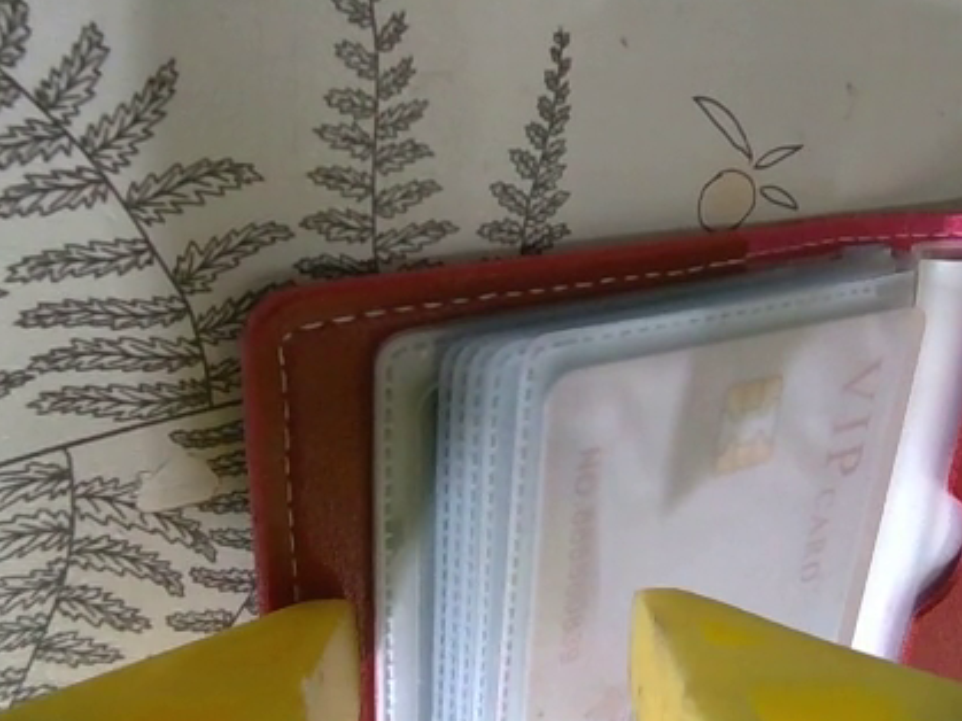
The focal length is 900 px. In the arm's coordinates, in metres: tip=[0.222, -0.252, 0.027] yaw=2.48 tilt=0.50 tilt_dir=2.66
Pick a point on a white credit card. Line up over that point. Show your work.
White credit card: at (724, 471)
Going straight down, the gripper lands at: (495, 638)
Error right in the image ≈ 0.029 m
Error up in the image ≈ 0.012 m
Image right, in the arm's axes = (cos(yaw), sin(yaw)) = (cos(2.48), sin(2.48)) = (-0.789, 0.614)
Image up, in the arm's axes = (-sin(yaw), cos(yaw)) = (-0.614, -0.789)
Move = error right * image right + error up * image up = 0.029 * (-0.789, 0.614) + 0.012 * (-0.614, -0.789) = (-0.030, 0.008) m
New position = tip + move = (0.222, -0.252) + (-0.030, 0.008) = (0.192, -0.244) m
Length of the move = sqrt((-0.030)^2 + 0.008^2) = 0.031 m
Lined up before moving (within 0.02 m)? 0.031 >= 0.02, so no
